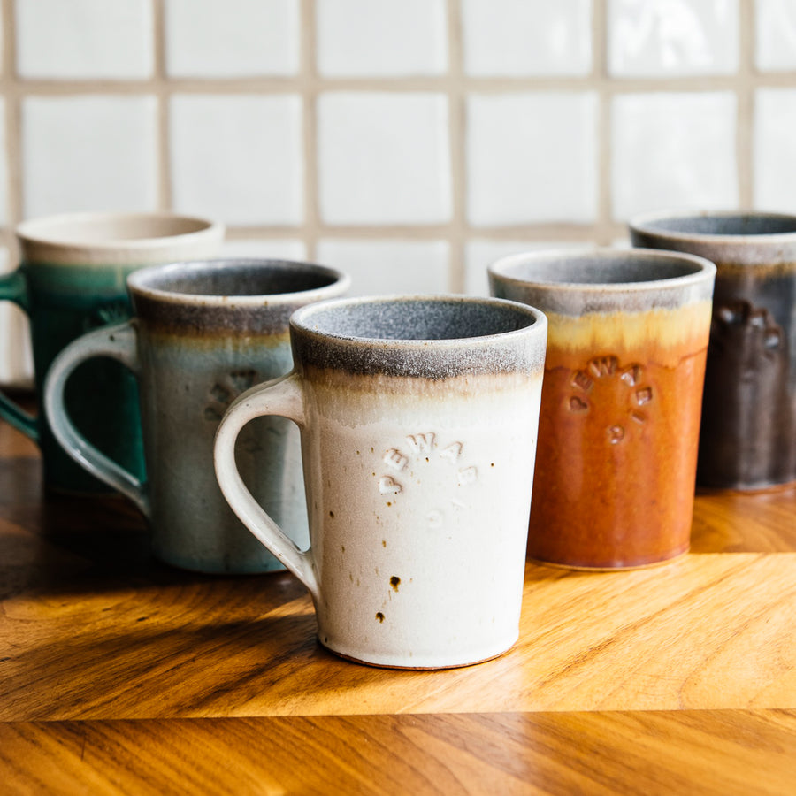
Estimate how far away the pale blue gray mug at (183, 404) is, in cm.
111.2
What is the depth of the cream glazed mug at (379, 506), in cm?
102.5
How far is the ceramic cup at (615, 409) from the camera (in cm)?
110.2
